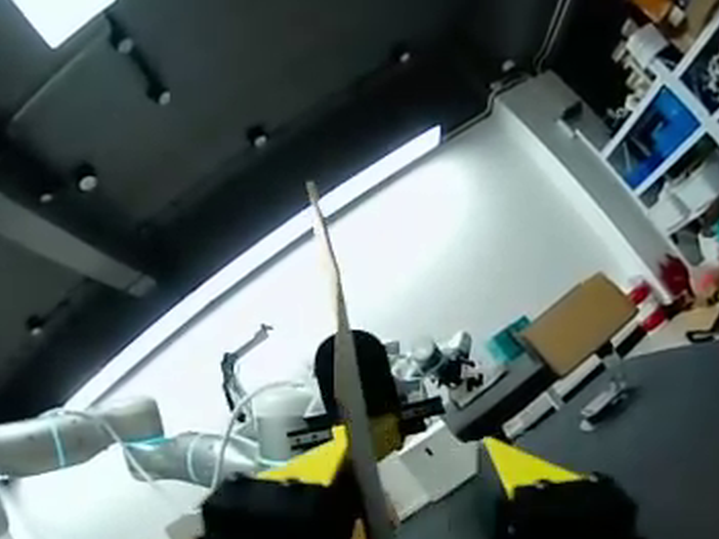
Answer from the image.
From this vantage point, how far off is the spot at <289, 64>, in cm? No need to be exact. About 288 centimeters.
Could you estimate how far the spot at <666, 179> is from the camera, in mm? About 2606 millimeters.
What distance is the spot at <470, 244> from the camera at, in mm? About 3439 millimeters.
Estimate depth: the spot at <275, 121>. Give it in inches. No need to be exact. About 132 inches.
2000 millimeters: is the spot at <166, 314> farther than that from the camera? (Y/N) Y.
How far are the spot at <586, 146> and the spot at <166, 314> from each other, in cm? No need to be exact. About 378 centimeters.
